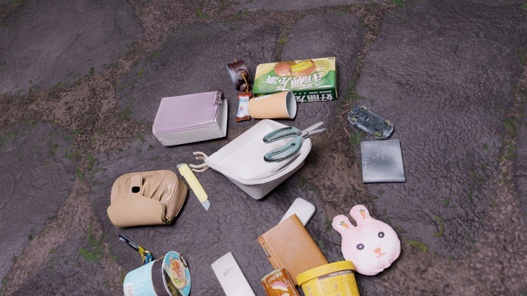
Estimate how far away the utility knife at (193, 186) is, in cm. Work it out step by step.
Edges: (179, 164), (209, 207)
Physical size across the view ~ 14.4 cm
Size in pixels = sqrt((209 - 179)**2 + (207 - 164)**2) = 52 px
Focal length ~ 380 px
Depth = focal length * physical size / size in pixels = 380 * 14.4 / 52 = 105.2 cm
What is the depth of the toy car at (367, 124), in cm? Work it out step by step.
Edges: (350, 110), (390, 134)
Physical size across the view ~ 12.2 cm
Size in pixels = sqrt((390 - 350)**2 + (134 - 110)**2) = 47 px
Depth = focal length * physical size / size in pixels = 380 * 12.2 / 47 = 98.6 cm
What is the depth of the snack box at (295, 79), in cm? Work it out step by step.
Edges: (253, 85), (336, 78)
Physical size across the view ~ 24.5 cm
Size in pixels = sqrt((336 - 253)**2 + (85 - 78)**2) = 83 px
Depth = focal length * physical size / size in pixels = 380 * 24.5 / 83 = 112.2 cm
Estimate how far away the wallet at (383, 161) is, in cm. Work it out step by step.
Edges: (361, 161), (402, 161)
Physical size across the view ~ 10.1 cm
Size in pixels = 402 - 361 = 41 px
Depth = focal length * physical size / size in pixels = 380 * 10.1 / 41 = 93.6 cm
